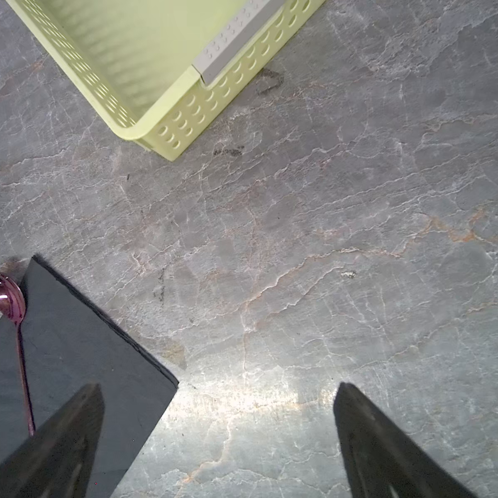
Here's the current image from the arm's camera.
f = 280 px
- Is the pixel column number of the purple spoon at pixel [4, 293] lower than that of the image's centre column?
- yes
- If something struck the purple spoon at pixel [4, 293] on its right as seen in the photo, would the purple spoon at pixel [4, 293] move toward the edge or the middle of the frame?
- the edge
